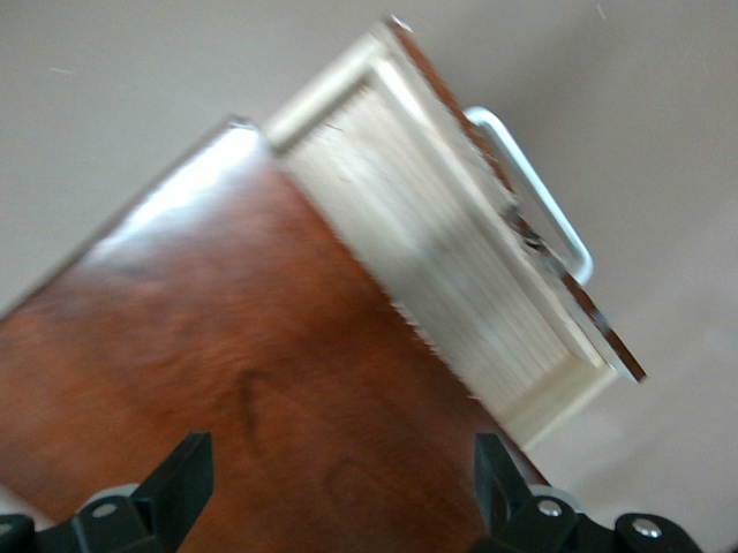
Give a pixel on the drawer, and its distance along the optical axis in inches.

column 461, row 254, 15 inches

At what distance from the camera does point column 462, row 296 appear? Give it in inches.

15

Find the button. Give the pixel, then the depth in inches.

No button in view.

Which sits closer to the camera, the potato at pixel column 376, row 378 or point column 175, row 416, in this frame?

No potato in view.

